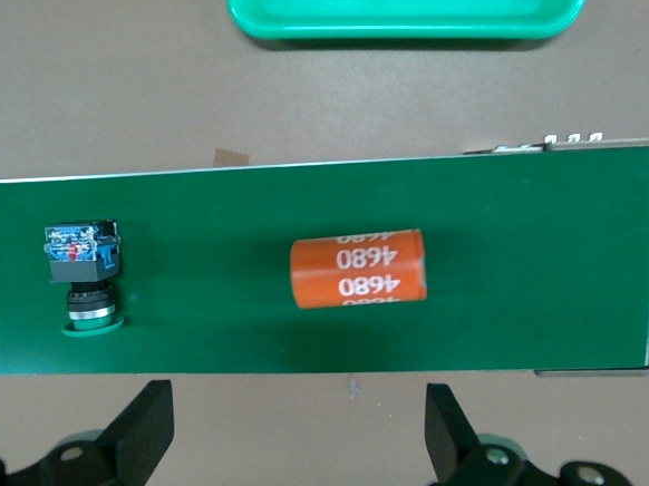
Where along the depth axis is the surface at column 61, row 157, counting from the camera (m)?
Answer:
0.374
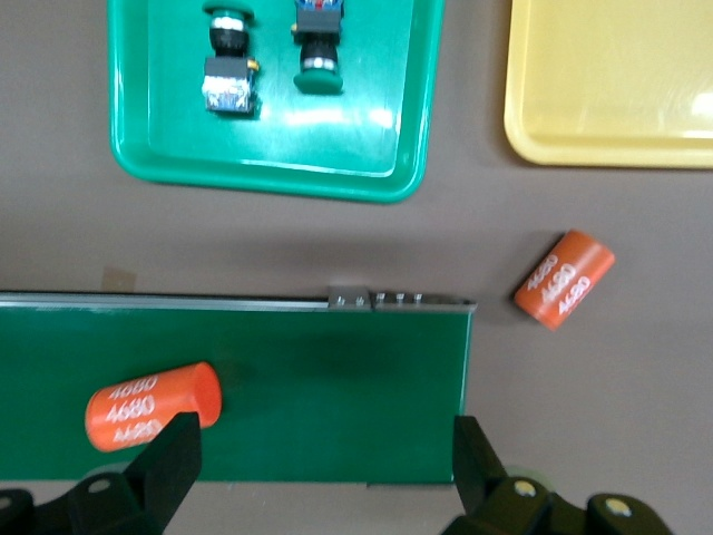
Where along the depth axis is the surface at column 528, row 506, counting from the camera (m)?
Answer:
0.098
